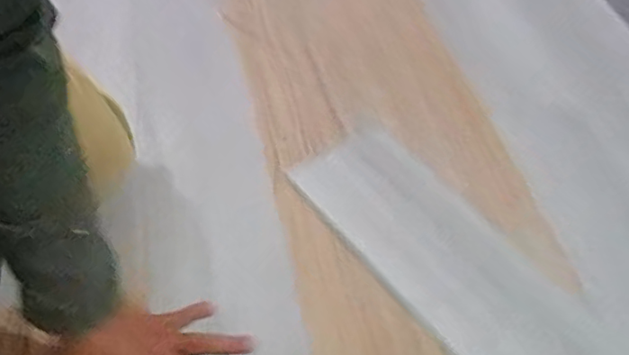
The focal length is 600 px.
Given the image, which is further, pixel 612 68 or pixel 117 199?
pixel 612 68

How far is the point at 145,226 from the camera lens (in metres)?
0.603

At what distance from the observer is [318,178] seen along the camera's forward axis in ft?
2.352

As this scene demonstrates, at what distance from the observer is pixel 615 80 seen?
0.922 m

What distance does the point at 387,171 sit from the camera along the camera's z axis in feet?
2.384

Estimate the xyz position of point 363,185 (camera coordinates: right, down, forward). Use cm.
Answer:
(5.4, 1.1, 71.2)

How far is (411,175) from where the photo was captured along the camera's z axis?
0.727 meters

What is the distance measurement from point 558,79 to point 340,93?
358 millimetres

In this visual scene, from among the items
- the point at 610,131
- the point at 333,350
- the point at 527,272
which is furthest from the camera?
the point at 610,131

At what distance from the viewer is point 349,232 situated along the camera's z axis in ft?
2.193

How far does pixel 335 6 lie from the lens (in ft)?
3.222

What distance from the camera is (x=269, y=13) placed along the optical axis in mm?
967

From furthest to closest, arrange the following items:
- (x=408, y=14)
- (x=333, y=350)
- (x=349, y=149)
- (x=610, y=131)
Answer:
(x=408, y=14) → (x=610, y=131) → (x=349, y=149) → (x=333, y=350)

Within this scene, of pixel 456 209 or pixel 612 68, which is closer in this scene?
pixel 456 209

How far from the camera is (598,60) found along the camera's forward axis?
95.6 centimetres

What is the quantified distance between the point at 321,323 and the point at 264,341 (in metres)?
0.064

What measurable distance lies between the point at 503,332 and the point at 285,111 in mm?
387

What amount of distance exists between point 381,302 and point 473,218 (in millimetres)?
156

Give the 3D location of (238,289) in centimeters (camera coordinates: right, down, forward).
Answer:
(-7.7, 11.3, 59.1)

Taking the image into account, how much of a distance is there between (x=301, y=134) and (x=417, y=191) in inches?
6.39

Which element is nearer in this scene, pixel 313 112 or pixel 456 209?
pixel 456 209

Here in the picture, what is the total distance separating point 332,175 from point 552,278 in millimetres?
262

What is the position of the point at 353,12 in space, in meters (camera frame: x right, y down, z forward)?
(0.055, -0.250, 0.977)
